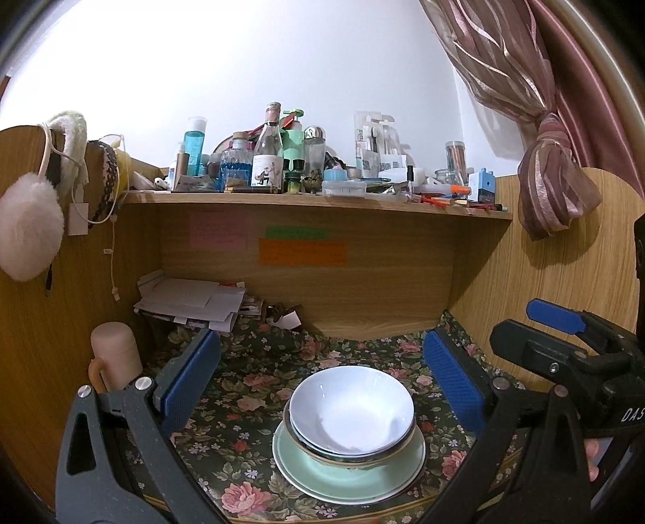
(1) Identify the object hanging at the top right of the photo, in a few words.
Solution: a tied striped curtain
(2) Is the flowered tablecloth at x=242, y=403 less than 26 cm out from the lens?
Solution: no
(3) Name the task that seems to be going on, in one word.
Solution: stacking
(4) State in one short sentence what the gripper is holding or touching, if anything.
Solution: The gripper is not holding anything.
